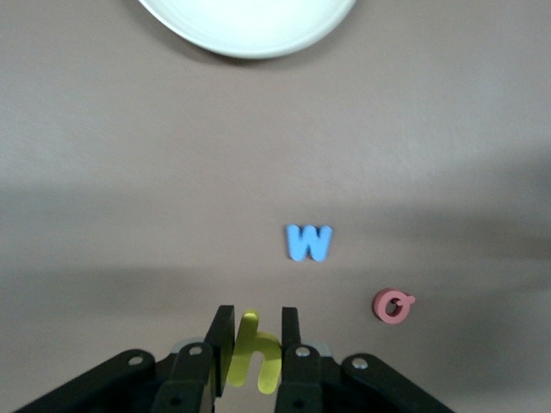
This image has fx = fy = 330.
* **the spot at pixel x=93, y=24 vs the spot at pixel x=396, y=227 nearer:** the spot at pixel x=93, y=24
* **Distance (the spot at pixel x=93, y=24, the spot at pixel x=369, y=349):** 37 cm
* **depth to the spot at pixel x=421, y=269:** 32 cm
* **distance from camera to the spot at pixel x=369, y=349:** 32 cm
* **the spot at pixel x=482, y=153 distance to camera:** 32 cm
